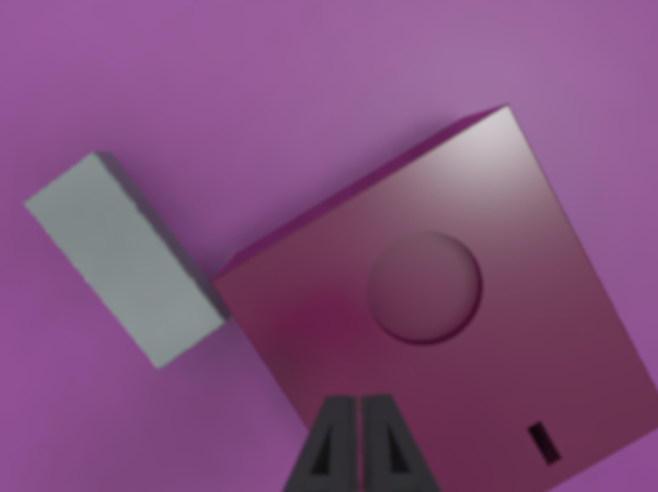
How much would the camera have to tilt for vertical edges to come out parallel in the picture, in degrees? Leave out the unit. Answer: 82
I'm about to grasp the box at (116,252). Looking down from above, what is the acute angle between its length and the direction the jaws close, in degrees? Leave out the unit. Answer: 56
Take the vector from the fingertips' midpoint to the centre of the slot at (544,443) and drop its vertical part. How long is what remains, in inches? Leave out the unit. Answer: 2.8
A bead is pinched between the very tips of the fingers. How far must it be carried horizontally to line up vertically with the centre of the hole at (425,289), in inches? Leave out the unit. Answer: 1.1
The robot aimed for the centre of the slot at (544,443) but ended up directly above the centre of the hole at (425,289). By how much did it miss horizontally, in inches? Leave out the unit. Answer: 2.5
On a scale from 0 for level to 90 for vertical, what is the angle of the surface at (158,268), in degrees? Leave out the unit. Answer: 0
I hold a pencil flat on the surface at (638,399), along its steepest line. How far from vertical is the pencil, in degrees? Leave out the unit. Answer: 90
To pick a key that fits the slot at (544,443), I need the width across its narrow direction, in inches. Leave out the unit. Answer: 0.2
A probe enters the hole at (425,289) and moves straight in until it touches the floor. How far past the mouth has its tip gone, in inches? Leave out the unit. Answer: 0.3
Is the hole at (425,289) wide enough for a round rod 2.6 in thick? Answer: No
